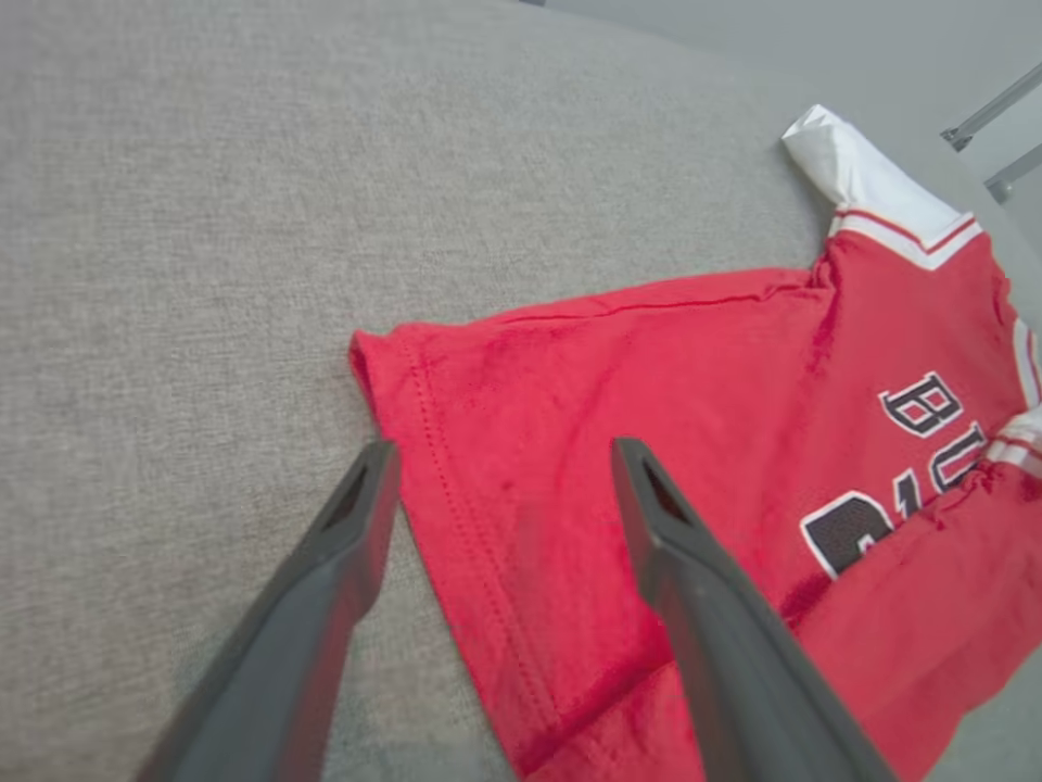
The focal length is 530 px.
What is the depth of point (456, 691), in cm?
13.6
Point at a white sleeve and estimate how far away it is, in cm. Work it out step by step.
Pixel: (892, 210)
Endpoints: (783, 134), (947, 258)
Size in pixels = sqrt((947 - 783)^2 + (258 - 134)^2) = 206 px
Physical size ≈ 12.3 cm
Distance from the camera = focal length * physical size / size in pixels = 530 * 12.3 / 206 = 31.6 cm
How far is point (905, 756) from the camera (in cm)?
17.5
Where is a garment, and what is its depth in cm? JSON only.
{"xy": [820, 387], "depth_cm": 22.7}
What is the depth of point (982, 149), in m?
1.002
